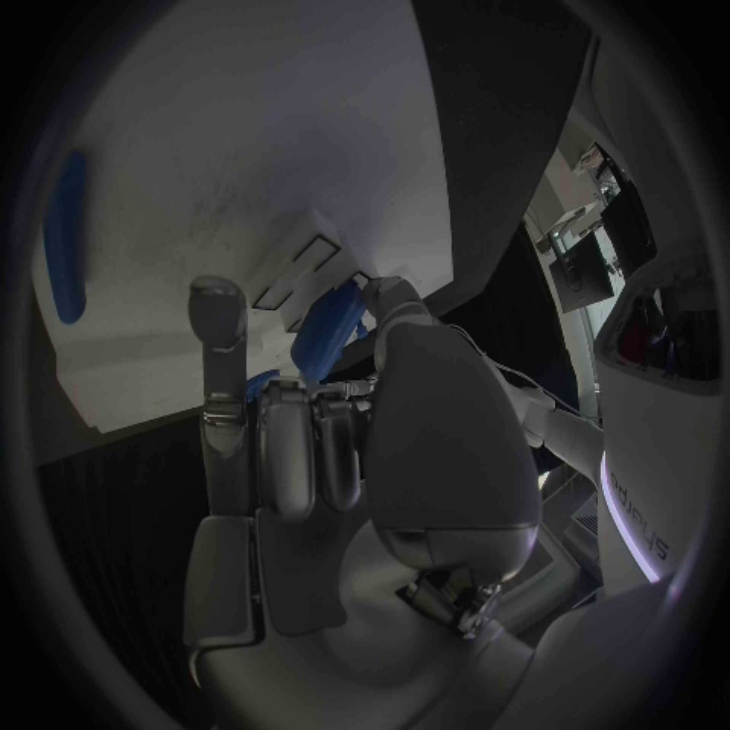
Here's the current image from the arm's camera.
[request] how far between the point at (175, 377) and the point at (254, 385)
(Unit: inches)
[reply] around 5.6 in
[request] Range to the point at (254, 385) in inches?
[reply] around 11.3 in
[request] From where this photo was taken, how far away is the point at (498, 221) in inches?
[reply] around 6.7 in
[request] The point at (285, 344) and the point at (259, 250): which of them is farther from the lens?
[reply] the point at (285, 344)
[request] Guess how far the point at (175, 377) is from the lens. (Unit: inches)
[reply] around 5.7 in
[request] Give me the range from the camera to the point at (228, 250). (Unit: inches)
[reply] around 3.1 in
